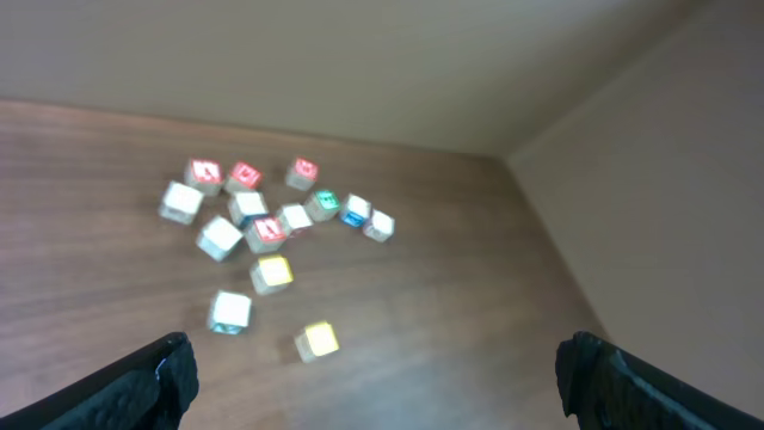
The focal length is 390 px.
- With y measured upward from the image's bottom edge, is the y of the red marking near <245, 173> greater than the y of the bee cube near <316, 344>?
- Yes
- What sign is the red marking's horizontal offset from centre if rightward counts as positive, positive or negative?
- Negative
